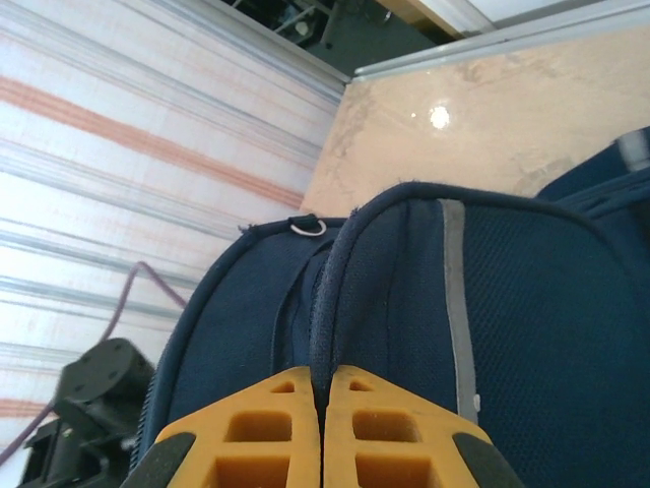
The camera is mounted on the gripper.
camera proximity the spot at (41, 27) vs the spot at (500, 377) - the spot at (500, 377)
nearer to lens (the spot at (441, 203) / the spot at (34, 459)) - the spot at (441, 203)
estimated 3D distance, the spot at (34, 459) to the spot at (376, 348) - 391 millimeters
farther one between the spot at (428, 347) and the spot at (333, 398) - the spot at (428, 347)
